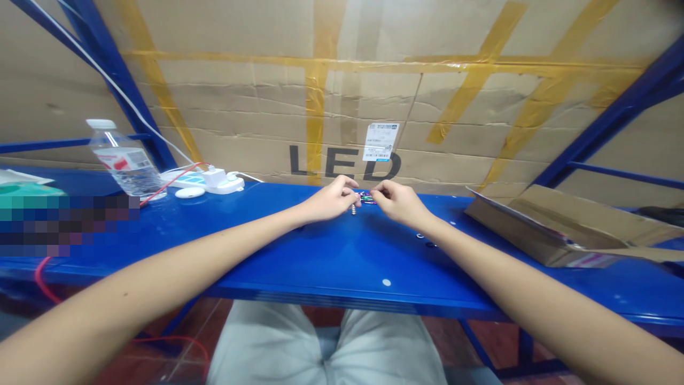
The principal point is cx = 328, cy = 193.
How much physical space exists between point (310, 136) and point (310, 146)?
37 millimetres

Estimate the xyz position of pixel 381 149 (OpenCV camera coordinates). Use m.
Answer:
(0.148, -0.162, 0.468)

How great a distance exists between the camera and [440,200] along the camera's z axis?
20.11 inches

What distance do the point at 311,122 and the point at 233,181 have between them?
31.0cm

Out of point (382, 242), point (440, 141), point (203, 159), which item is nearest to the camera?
point (382, 242)

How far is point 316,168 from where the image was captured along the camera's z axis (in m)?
0.53

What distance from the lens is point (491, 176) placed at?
19.63 inches

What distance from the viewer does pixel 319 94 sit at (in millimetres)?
391

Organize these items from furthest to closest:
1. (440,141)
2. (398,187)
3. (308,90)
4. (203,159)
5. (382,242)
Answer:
(203,159)
(440,141)
(308,90)
(382,242)
(398,187)

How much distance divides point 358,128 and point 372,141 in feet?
0.19

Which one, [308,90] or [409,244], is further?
[308,90]

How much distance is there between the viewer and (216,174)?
0.45 m

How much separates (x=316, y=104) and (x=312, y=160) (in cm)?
18.5

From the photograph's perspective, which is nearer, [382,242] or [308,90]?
[382,242]

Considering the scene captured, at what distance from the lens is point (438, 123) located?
16.20 inches

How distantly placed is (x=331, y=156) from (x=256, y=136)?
0.731ft

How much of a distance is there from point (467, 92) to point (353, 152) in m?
0.29

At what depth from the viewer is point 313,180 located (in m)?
0.55

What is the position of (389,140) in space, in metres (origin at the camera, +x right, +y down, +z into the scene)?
(0.164, -0.186, 0.450)

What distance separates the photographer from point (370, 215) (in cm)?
40.0

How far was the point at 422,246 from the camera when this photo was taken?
319mm

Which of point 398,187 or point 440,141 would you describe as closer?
point 398,187

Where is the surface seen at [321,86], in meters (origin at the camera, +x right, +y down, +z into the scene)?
(-0.016, -0.321, 0.382)
